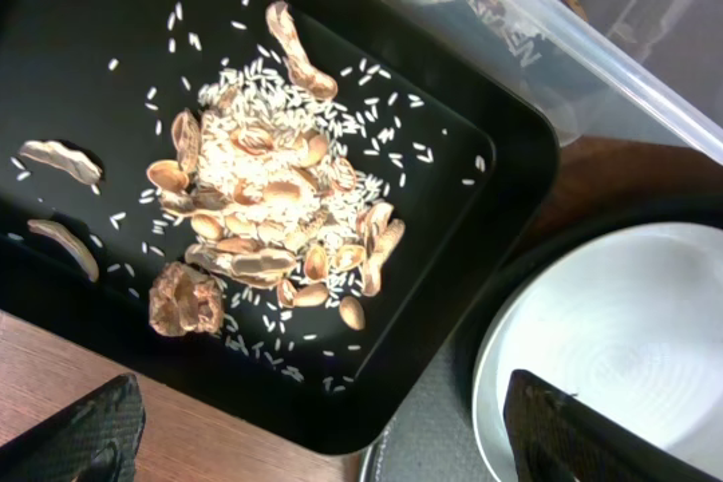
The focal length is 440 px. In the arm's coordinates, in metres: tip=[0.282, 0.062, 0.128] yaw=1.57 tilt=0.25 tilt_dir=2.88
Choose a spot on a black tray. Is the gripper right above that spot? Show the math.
Black tray: pixel (24, 87)
Spot straight below the gripper: (308, 253)
Error right in the picture: about -0.130 m
Error up in the picture: about 0.080 m
Picture right, in the arm's axes = (cos(yaw), sin(yaw)) = (cos(1.57), sin(1.57)) = (0.001, 1.000)
Picture up, in the arm's axes = (-sin(yaw), cos(yaw)) = (-1.000, 0.001)
Move = error right * picture right + error up * picture up = -0.130 * (0.001, 1.000) + 0.080 * (-1.000, 0.001) = (-0.080, -0.130) m
Goal = tip + move = (0.282, 0.062) + (-0.080, -0.130) = (0.202, -0.068) m
Length of the move = sqrt((-0.080)^2 + (-0.130)^2) = 0.153 m
Lined up (within 0.02 m)? 0.153 >= 0.02, so no
